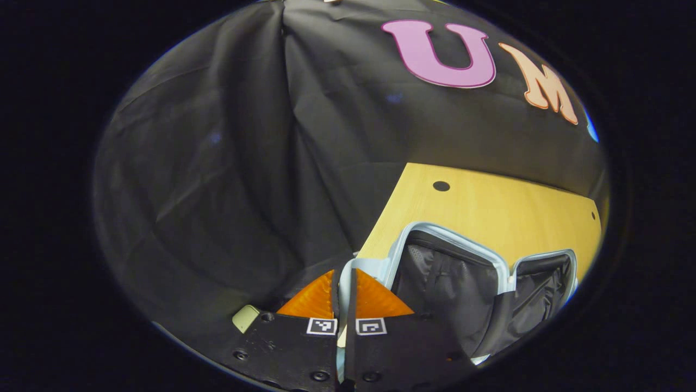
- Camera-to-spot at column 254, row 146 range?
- 0.471 m
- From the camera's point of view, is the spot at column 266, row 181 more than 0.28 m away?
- yes
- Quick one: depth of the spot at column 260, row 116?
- 0.447 m
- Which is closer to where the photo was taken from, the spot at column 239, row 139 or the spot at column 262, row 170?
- the spot at column 239, row 139
